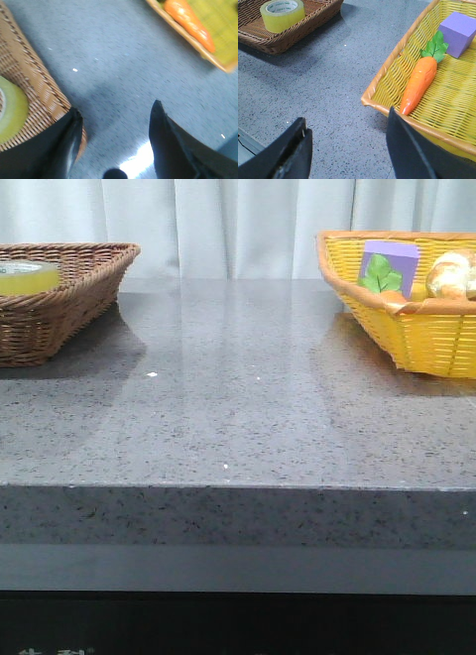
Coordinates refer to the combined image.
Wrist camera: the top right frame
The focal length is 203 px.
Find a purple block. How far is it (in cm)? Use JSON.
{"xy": [457, 33], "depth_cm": 39.5}
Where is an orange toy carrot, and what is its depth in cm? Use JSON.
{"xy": [418, 84], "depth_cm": 34.3}
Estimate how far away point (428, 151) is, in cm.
7.5
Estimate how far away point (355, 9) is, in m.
0.65
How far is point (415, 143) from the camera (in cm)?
8.0
